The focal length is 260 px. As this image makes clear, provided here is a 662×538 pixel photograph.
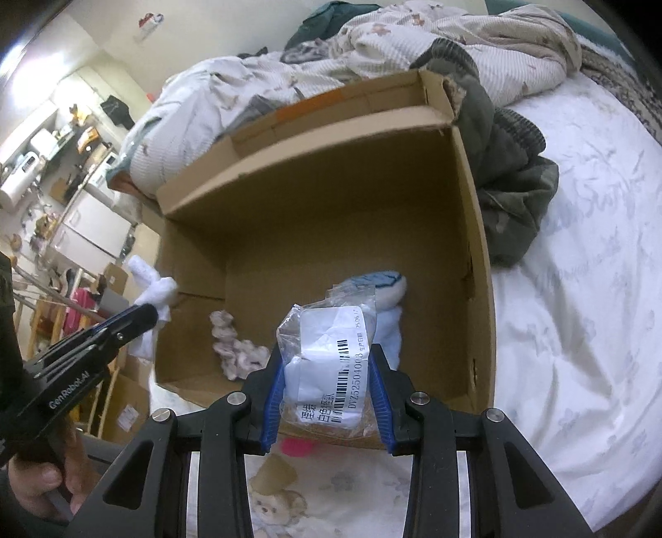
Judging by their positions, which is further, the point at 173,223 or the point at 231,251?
the point at 231,251

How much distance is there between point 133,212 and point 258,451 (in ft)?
3.085

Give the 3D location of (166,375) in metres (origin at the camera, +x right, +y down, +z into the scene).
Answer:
(-0.169, 0.091, 0.213)

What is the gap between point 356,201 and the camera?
0.224m

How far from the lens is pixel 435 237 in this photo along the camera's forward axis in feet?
0.689

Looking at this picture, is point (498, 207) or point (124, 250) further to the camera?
point (124, 250)

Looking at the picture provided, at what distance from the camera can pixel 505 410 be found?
0.513 feet

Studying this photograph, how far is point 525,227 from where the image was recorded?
17.4cm

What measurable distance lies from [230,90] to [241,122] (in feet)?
0.859

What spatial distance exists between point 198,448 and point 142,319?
0.130m

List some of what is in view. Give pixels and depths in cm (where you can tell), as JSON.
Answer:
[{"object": "white cloth", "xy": [151, 294], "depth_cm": 15.9}, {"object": "barcode label", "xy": [331, 364], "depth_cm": 10.9}, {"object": "blue plush", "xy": [381, 290]}]

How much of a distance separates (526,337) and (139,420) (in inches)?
55.77

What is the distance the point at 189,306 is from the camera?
0.256 meters

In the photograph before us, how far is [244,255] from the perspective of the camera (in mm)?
302

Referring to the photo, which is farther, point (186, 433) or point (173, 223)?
point (173, 223)

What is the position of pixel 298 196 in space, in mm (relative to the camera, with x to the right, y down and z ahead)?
(-27, -80, 215)

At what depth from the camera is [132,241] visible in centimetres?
199.8

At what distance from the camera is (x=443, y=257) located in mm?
205
